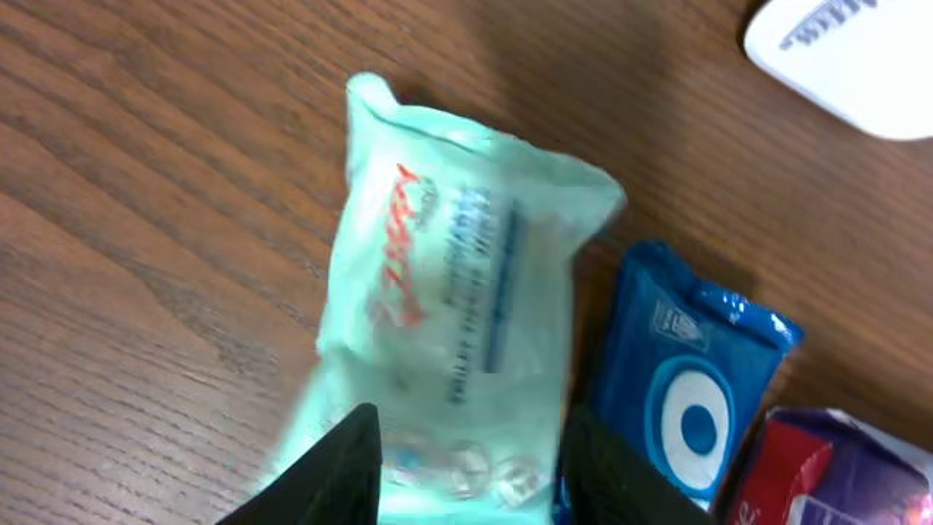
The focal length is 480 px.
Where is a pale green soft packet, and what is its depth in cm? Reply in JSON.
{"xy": [445, 334], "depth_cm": 12.2}
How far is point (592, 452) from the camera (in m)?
0.074
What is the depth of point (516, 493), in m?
0.124
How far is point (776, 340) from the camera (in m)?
0.146
